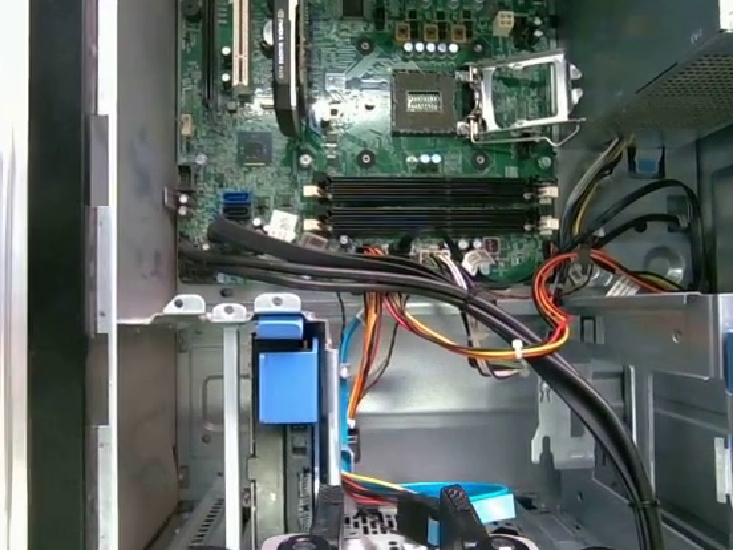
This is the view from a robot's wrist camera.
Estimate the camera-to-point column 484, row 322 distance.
0.277 m
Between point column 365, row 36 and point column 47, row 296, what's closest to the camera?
point column 47, row 296
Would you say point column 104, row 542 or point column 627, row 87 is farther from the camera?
point column 627, row 87
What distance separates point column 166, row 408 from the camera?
0.313 m
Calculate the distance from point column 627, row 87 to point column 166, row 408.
0.316 m
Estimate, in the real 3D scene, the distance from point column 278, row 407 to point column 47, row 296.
0.087 m
